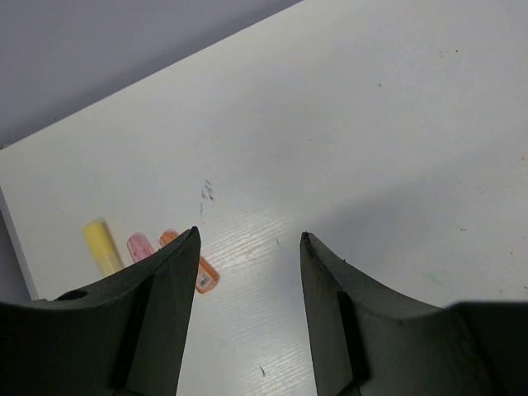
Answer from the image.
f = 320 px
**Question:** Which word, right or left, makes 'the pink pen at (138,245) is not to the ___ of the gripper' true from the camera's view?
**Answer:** right

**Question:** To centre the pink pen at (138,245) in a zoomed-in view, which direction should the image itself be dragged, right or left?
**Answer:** right

